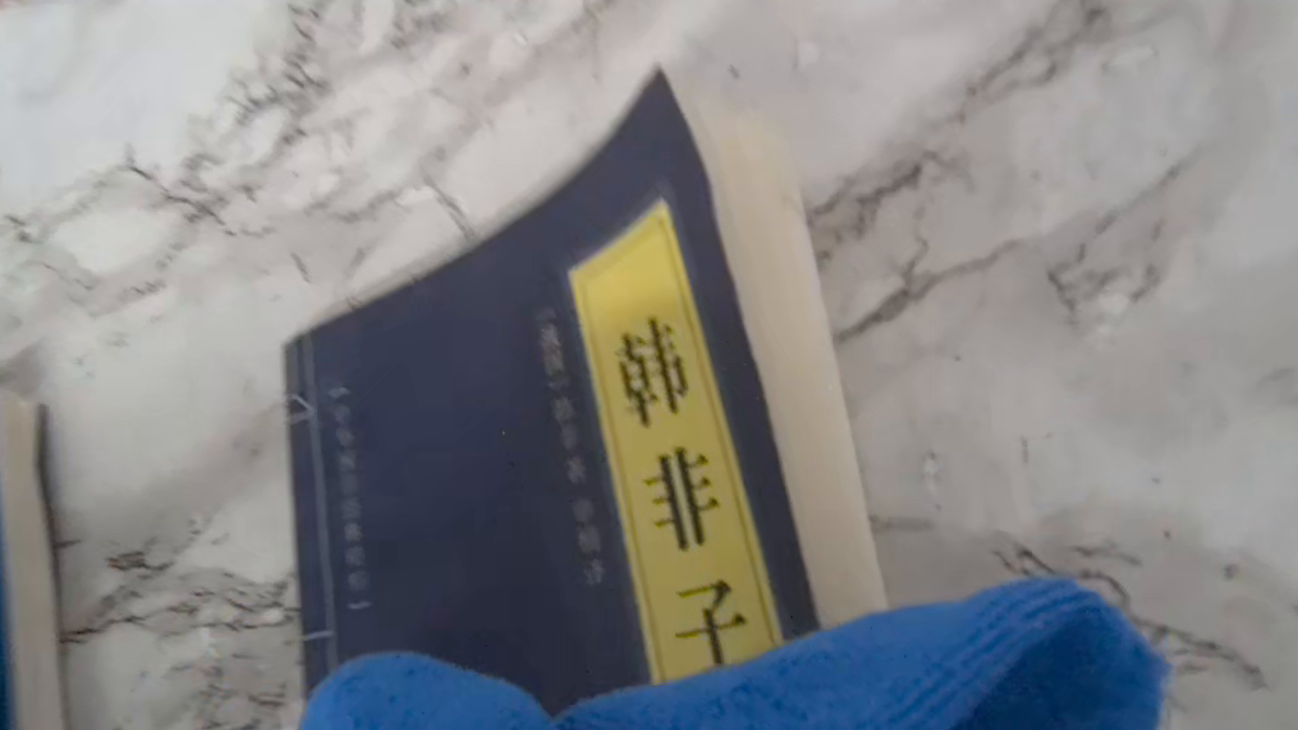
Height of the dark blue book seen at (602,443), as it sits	2.7 centimetres.
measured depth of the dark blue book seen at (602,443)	17.8 centimetres.
